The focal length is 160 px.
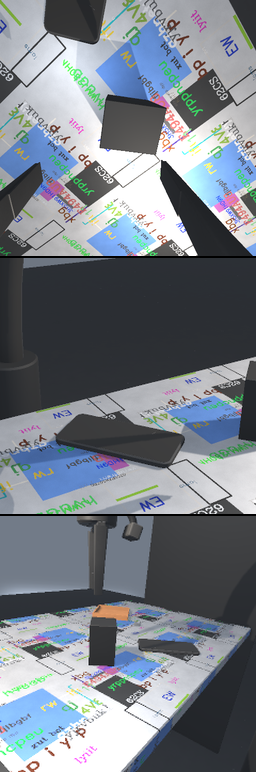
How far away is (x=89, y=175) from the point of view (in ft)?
0.87

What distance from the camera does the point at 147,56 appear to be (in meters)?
0.23

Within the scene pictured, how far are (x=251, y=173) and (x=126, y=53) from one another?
0.29m

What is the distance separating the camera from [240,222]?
1.063 ft

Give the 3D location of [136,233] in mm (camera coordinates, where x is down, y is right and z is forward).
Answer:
(209, 16, 310)

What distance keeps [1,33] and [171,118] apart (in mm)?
270

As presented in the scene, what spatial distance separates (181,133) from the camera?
262 millimetres

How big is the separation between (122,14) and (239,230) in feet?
1.43

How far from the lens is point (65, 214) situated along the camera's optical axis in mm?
283

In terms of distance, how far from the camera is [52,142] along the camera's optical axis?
0.801 feet

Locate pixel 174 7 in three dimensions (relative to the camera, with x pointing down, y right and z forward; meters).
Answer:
(-0.159, 0.060, 0.213)

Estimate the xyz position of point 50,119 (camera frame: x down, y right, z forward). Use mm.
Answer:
(-13, -121, 234)

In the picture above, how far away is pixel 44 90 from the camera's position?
0.22m

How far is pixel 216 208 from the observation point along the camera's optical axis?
1.015 feet

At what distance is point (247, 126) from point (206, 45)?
145mm

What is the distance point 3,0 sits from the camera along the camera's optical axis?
0.19m

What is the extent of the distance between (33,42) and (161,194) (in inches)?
12.51
